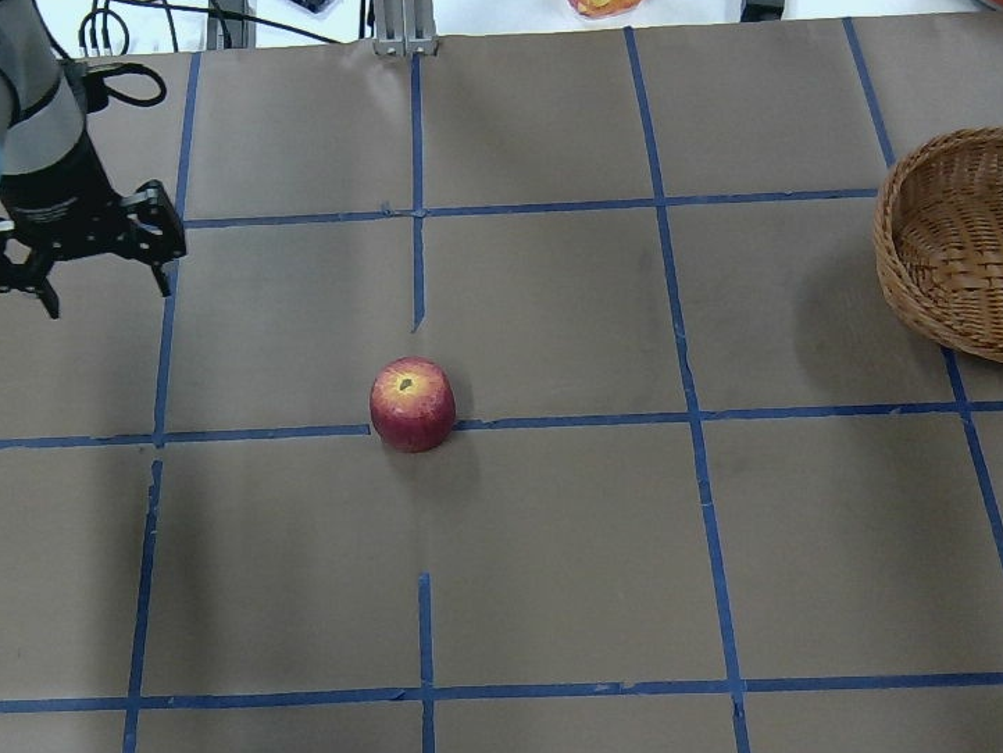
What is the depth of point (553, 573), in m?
0.823
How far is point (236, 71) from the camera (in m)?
1.081
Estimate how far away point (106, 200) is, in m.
0.690
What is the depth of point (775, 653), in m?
0.783
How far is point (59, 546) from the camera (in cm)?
86.0
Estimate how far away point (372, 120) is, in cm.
103.7
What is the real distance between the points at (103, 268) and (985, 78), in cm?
93.5
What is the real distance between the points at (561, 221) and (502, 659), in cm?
43.9
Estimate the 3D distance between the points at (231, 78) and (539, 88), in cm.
34.0
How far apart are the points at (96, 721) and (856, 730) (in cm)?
60.5
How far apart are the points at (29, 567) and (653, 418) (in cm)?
56.9
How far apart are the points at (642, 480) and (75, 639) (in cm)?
50.8
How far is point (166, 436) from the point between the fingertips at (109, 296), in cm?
15.6
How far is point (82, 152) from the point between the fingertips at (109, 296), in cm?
16.5
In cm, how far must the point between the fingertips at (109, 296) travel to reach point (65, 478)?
18.8
